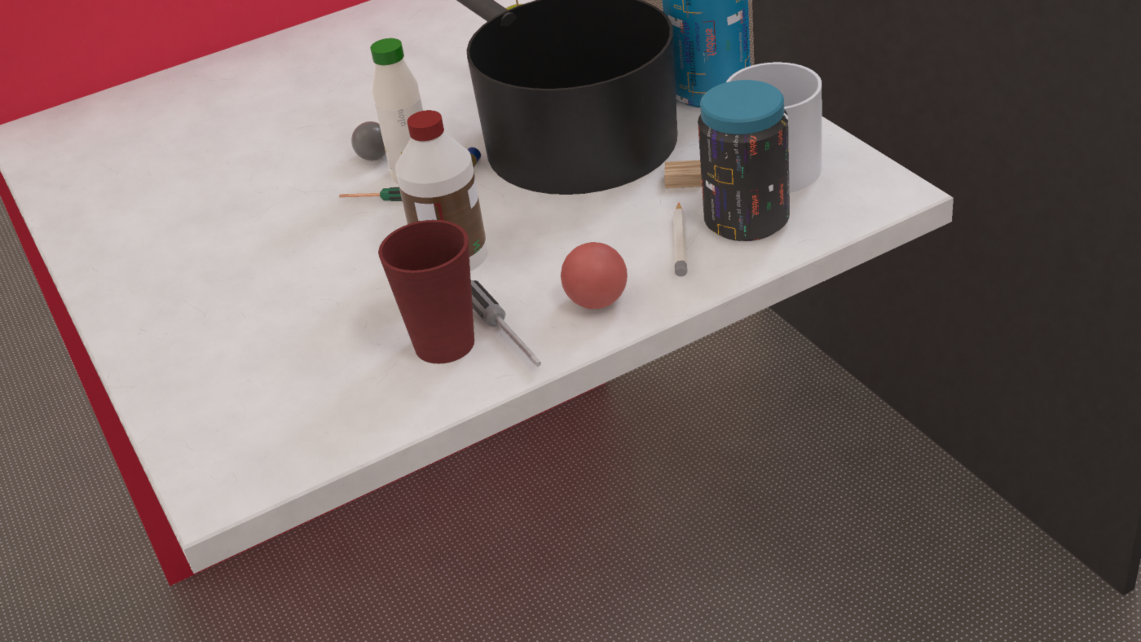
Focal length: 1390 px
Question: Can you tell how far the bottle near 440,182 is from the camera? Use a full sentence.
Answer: The bottle near 440,182 lies at roughly 1.19 m from the camera.

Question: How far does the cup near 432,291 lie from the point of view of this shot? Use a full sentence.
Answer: Seen from the camera, the cup near 432,291 lies at a depth of 1.10 m.

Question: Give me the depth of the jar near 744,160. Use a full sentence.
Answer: In camera coordinates, the jar near 744,160 has a depth of 1.18 m.

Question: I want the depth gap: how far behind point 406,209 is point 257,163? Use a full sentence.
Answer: Point 257,163 is farther from the camera than point 406,209 by 0.22 m.

